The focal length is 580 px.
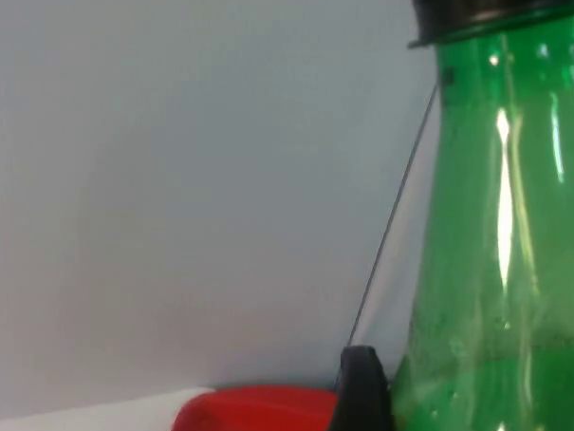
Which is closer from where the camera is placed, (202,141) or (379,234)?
(202,141)

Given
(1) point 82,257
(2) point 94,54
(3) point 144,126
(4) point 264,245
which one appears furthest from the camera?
(4) point 264,245

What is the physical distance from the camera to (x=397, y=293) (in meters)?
0.48

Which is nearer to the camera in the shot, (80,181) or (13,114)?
(13,114)

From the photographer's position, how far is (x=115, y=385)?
1.523ft

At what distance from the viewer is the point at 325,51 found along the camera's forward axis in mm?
288

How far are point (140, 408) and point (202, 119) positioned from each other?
29.2cm

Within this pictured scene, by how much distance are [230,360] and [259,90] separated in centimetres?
26.6

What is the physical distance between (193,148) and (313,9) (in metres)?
0.10

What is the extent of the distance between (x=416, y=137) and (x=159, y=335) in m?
0.23

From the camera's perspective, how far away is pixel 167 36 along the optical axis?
0.856 ft

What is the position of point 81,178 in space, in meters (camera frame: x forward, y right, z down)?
(0.307, -0.108, -0.019)

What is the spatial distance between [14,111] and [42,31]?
0.142 feet

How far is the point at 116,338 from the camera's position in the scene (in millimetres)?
419

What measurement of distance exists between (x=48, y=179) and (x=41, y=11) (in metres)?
0.09

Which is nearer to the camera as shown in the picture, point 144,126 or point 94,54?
point 94,54

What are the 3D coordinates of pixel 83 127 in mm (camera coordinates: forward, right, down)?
(285, -98, -42)

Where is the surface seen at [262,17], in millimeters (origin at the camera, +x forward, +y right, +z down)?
(266, -11, -89)

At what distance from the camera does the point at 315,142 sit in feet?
1.09

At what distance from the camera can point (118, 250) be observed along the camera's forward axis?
35.4 cm

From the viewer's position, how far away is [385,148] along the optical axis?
0.35 meters

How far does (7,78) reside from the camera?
25.6cm

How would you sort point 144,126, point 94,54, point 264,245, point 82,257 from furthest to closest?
point 264,245 → point 82,257 → point 144,126 → point 94,54
